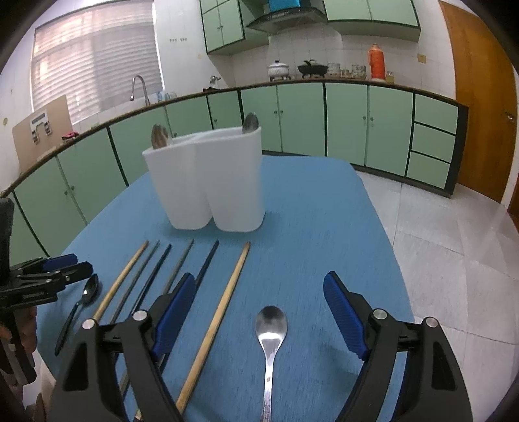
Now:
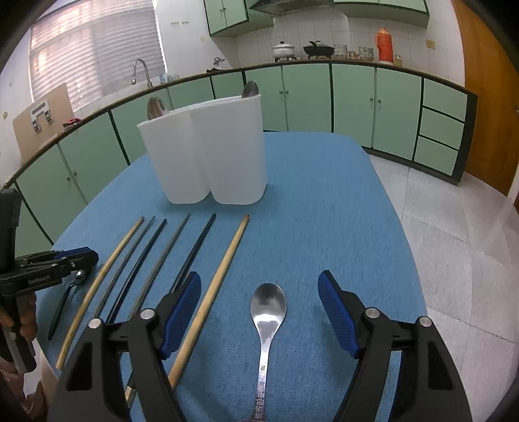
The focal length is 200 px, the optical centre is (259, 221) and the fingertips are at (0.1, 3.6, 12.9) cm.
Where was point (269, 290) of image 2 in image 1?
[271, 311]
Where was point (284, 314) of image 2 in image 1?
[286, 332]
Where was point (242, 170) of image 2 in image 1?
[242, 200]
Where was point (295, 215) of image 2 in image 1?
[293, 241]
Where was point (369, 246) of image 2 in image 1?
[361, 268]
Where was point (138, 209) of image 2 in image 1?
[142, 232]
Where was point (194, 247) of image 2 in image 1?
[200, 272]
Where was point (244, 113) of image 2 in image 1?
[245, 148]
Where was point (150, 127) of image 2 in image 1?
[156, 156]
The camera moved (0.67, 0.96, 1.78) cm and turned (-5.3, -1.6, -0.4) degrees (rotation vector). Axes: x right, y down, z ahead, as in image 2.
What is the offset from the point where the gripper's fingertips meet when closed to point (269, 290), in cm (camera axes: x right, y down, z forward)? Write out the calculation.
In image 1: (271, 311)
Lens distortion: small
Without the rotation = (271, 311) rotated by (5.3, 1.6, 0.4) degrees = (276, 290)
Disparity in x = 276 - 269 = 7 px, too small to triangulate
Depth by eye ~ 14.7 cm
Right of the camera = (x - centre x) * depth / focal length = (269 - 259) * 14.7 / 200 = 0.7 cm
Down from the camera = (y - centre y) * depth / focal length = (290 - 221) * 14.7 / 200 = 5.1 cm
Offset = (right, down, depth) - fingertips = (0.7, 5.1, 14.7) - (0.1, 3.6, 12.9) = (0.6, 1.5, 1.8) cm
Between the fingers? no
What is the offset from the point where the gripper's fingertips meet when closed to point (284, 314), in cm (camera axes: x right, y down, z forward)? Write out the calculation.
In image 1: (286, 332)
Lens distortion: too large to triangulate
Depth by eye ~ 13.4 cm
Right of the camera ~ 1.8 cm
Down from the camera ~ 6.8 cm
Offset = (right, down, depth) - fingertips = (1.8, 6.8, 13.4) - (0.1, 3.6, 12.9) = (1.7, 3.2, 0.5) cm
Between the fingers? no
